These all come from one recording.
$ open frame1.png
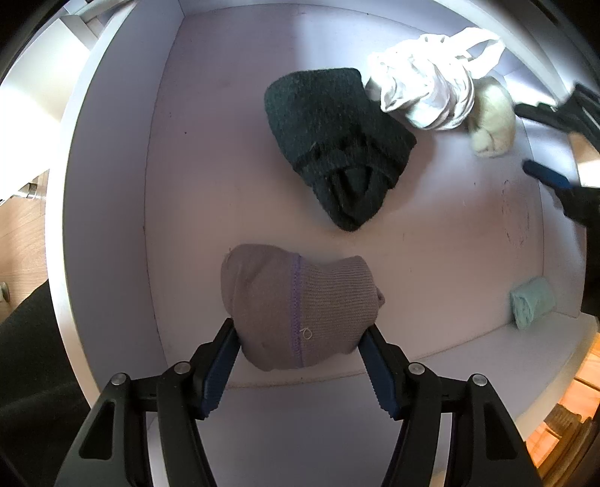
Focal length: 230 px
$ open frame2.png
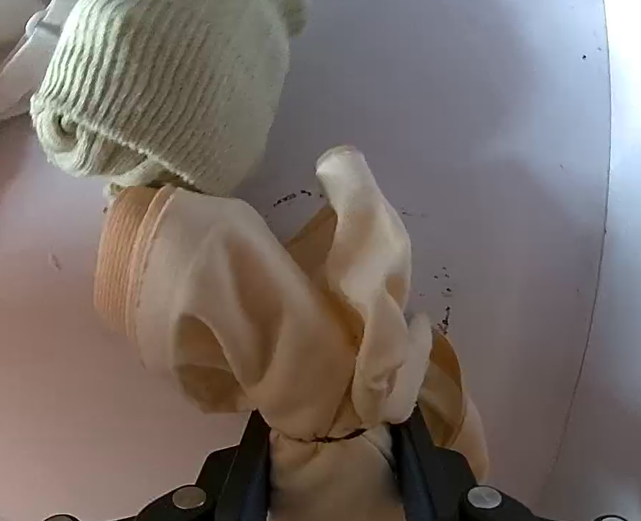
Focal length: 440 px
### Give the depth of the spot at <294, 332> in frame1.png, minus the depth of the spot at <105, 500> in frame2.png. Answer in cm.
-4.9 cm

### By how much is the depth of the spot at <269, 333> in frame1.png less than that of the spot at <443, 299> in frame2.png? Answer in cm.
4.6 cm

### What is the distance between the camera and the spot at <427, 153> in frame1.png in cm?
14.6 cm

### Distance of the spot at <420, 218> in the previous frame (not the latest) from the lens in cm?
14.7 cm

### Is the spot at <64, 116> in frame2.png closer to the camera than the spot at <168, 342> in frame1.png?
yes

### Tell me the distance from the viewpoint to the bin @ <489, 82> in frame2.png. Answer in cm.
14.1 cm

